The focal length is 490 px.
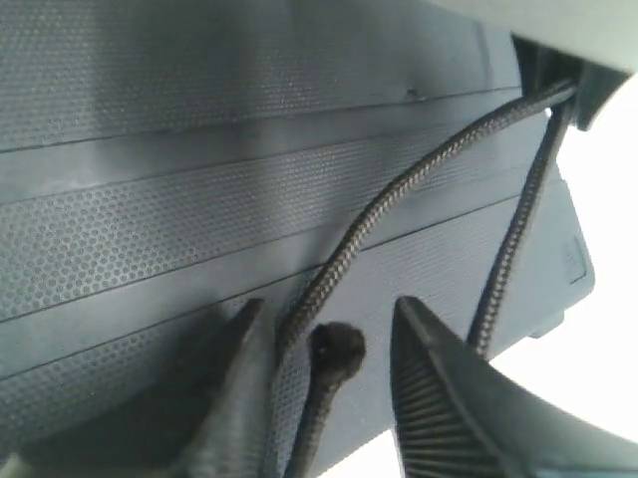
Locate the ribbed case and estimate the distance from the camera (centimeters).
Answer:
[151, 169], 13.4 centimeters

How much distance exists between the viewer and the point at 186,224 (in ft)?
0.451

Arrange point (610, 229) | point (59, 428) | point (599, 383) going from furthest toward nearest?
point (610, 229)
point (599, 383)
point (59, 428)

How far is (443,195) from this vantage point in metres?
0.202

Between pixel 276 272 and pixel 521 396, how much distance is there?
89mm

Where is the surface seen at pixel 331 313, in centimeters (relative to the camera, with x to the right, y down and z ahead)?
(0.4, 3.1, 16.0)

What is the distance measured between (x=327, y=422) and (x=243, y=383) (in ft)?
0.255

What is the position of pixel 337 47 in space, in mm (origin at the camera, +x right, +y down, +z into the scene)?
(7, -64, 185)

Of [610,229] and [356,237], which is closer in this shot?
[356,237]

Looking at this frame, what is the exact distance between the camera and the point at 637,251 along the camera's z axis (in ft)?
1.533

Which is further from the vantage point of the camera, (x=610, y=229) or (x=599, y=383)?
(x=610, y=229)

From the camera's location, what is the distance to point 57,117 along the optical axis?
123 millimetres

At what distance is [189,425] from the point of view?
6.3cm

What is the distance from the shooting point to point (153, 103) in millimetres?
138

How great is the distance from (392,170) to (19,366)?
0.134 m

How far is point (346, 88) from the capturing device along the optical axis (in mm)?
184

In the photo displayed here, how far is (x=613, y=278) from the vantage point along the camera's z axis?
42.5cm

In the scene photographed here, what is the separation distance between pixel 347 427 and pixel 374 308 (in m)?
0.039
